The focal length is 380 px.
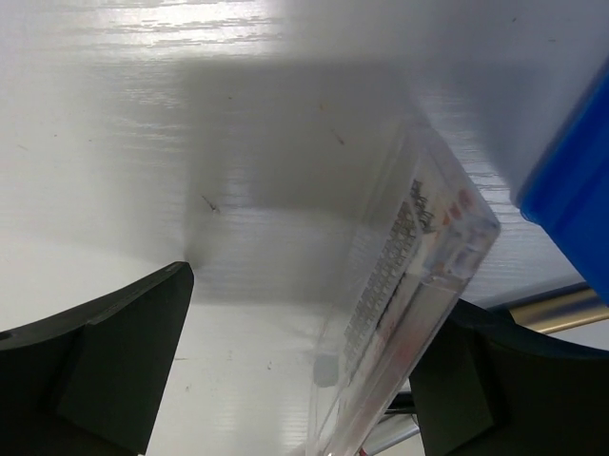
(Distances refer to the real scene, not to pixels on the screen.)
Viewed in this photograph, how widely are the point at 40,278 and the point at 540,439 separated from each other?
18.4 cm

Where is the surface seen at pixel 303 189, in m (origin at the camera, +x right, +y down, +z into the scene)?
(0.000, -0.015, 0.131)

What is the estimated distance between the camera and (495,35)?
3.99 inches

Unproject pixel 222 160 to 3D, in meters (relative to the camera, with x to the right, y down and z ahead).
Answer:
(-0.028, -0.024, 0.126)

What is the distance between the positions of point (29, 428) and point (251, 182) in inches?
3.47

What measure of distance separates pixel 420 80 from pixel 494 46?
0.070 feet

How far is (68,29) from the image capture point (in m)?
0.10

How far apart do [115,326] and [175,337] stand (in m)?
0.05

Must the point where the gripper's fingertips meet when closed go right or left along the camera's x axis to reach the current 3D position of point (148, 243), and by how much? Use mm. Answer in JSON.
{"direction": "left", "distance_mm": 56}

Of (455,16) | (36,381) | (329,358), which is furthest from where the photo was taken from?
(329,358)

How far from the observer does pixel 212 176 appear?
12.9 cm

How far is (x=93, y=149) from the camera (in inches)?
4.93

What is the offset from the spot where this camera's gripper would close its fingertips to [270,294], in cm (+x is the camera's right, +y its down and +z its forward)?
(-0.8, 1.0, 1.1)

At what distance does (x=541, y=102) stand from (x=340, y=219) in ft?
0.24

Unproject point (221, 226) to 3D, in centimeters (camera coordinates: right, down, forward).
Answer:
(-3.1, -0.2, 14.1)

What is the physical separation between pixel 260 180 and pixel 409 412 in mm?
152

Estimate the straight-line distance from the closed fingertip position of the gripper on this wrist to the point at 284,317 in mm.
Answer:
30

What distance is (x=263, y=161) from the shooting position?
0.12 m

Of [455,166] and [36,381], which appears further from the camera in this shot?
[455,166]

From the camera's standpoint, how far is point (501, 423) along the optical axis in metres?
0.07

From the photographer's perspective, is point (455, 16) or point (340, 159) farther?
point (340, 159)

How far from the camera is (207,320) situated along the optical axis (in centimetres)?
17.2

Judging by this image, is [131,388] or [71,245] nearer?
[131,388]

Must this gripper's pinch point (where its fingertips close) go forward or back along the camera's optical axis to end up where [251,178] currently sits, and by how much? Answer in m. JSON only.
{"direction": "back", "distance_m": 0.020}

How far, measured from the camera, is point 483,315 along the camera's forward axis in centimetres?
9.3

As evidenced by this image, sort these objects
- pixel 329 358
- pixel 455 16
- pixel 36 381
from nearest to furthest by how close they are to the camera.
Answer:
1. pixel 36 381
2. pixel 455 16
3. pixel 329 358

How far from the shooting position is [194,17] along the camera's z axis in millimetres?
102
